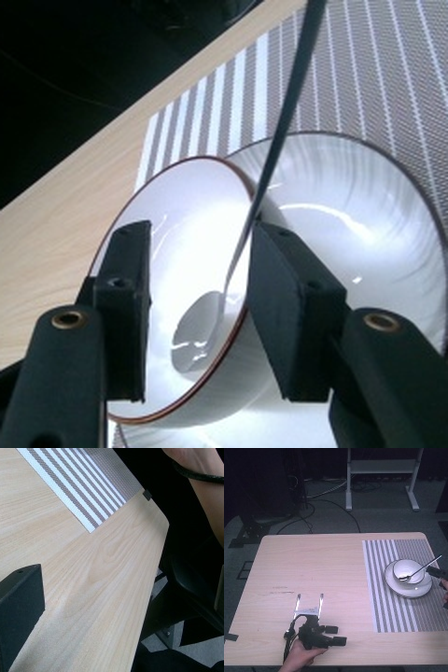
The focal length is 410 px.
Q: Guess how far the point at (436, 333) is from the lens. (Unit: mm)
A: 141 mm
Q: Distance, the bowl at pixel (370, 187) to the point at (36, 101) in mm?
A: 1531 mm
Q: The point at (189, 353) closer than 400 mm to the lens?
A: yes
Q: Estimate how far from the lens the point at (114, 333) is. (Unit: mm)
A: 74 mm
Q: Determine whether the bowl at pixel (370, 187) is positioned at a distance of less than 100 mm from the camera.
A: no
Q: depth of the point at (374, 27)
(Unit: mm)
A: 260 mm
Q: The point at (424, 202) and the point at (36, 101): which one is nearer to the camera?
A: the point at (424, 202)
